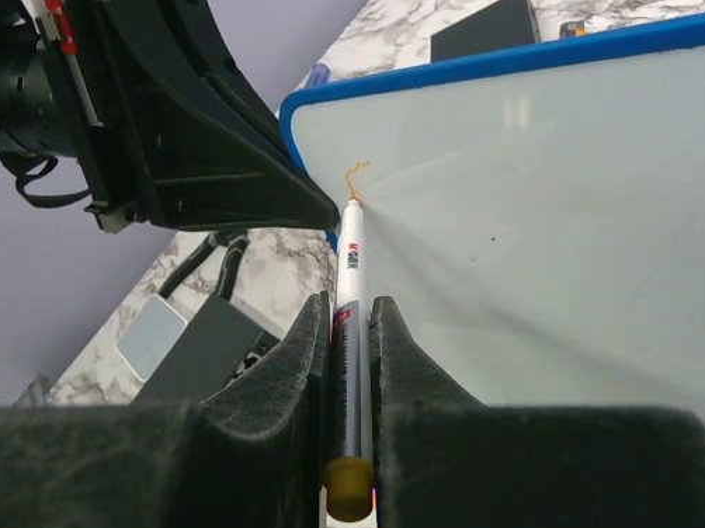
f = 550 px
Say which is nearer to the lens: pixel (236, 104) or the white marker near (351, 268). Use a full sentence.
Comparing pixel (236, 104) with the white marker near (351, 268), the nearer to the camera is the white marker near (351, 268).
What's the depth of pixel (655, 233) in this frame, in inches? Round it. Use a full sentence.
Along the camera's viewing axis, pixel (655, 233) is 6 in out.
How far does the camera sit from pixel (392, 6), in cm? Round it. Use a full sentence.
In this image, the depth of pixel (392, 6) is roughly 68 cm.
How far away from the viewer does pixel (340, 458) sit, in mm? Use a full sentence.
In this image, the depth of pixel (340, 458) is roughly 94 mm.
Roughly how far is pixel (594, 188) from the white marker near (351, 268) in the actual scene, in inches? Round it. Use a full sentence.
Pixel (594, 188) and the white marker near (351, 268) are 3 in apart.
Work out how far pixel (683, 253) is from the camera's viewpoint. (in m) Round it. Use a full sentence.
The distance from the camera to pixel (683, 253) is 0.14 m.
